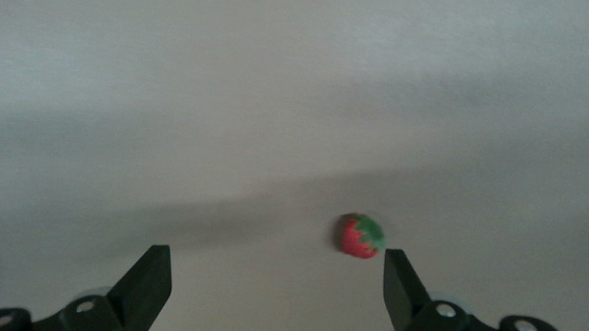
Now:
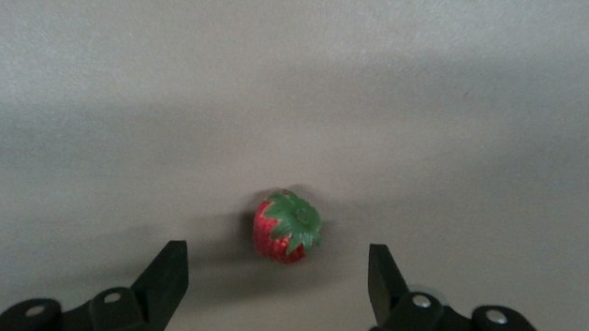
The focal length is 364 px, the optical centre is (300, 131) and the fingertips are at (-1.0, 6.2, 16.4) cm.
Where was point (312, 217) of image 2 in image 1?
[381, 230]
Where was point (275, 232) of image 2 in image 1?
[361, 240]
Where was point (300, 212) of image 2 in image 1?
[374, 228]
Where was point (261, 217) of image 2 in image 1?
[351, 231]
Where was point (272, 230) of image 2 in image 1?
[359, 239]
